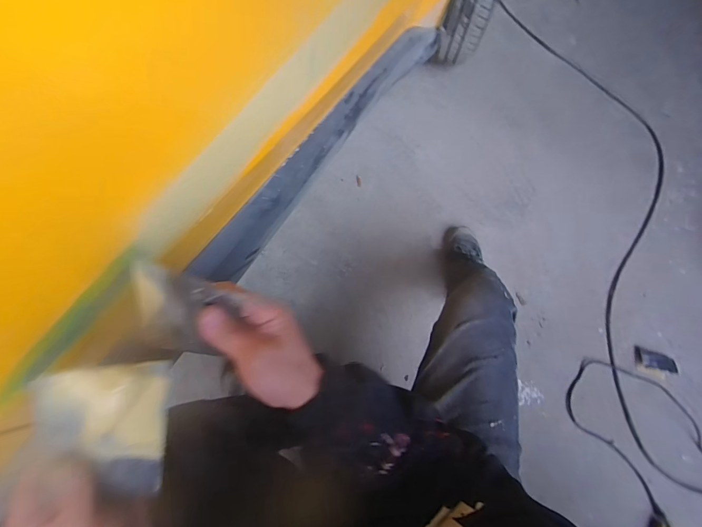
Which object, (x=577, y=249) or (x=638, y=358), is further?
(x=577, y=249)

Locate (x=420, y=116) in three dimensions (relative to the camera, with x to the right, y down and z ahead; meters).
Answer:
(0.234, -0.496, 1.182)

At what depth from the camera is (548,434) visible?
902 mm

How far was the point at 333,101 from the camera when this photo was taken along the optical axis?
23.45 inches

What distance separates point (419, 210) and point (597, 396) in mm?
700

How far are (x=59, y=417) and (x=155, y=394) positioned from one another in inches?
2.16

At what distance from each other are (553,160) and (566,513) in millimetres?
1118

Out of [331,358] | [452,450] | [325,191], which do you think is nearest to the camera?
[452,450]

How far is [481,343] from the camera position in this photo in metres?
0.51

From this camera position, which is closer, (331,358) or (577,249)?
(331,358)

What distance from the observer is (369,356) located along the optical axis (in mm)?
940

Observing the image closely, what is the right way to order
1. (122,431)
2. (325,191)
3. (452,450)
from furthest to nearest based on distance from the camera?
1. (325,191)
2. (452,450)
3. (122,431)

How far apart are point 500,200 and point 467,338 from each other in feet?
2.35

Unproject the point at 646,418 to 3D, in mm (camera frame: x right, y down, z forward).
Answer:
(795, 417, 942)

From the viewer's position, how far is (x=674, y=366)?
974 mm

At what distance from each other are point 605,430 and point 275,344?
3.351 feet

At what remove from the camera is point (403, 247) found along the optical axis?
1.04m

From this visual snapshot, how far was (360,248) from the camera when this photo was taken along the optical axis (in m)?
1.05

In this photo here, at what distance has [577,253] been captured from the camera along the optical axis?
1.14 meters

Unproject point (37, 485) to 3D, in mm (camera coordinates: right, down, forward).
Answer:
(-209, 148, 234)

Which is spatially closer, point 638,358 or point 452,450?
point 452,450

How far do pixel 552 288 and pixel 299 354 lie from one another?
97.0cm

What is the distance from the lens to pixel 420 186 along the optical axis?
1087 mm
